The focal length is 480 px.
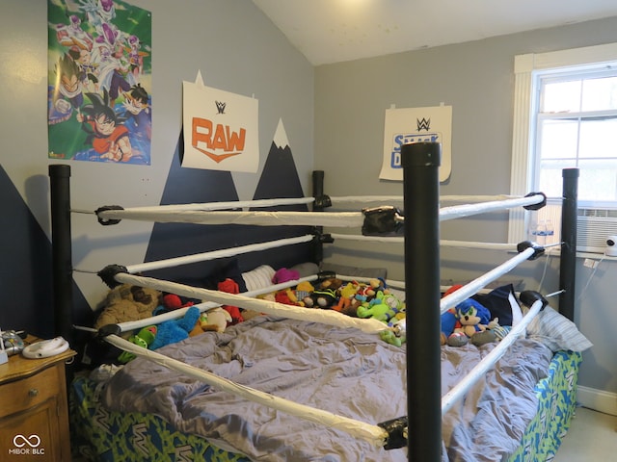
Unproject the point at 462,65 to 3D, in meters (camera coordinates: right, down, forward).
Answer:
(0.82, -0.88, 2.54)

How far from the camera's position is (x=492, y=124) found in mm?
2488

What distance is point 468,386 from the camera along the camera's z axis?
45.9 inches

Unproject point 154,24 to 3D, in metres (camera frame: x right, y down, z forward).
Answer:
(-0.69, -0.92, 2.12)

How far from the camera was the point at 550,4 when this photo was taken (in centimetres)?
216

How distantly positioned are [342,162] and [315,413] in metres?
2.14

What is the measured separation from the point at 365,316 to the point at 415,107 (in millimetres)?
1248

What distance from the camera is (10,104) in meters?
1.67

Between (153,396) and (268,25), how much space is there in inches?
83.3

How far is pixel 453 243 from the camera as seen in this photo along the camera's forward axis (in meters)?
2.37

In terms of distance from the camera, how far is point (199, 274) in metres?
2.39

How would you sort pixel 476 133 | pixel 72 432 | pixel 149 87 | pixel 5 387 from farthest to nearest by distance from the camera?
pixel 476 133 → pixel 149 87 → pixel 72 432 → pixel 5 387

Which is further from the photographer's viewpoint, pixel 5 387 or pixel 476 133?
pixel 476 133

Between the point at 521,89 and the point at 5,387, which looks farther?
the point at 521,89

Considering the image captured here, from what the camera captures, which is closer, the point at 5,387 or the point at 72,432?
the point at 5,387

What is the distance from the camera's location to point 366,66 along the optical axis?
9.32ft

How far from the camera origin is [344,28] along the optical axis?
8.66ft

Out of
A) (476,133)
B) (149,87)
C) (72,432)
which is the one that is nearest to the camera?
(72,432)

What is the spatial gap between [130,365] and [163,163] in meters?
0.96

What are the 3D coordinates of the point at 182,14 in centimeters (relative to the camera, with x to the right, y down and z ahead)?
(-59, -102, 223)

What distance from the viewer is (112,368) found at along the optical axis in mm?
1710

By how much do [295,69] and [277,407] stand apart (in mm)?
2298

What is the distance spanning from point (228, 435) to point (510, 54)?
2.21 metres
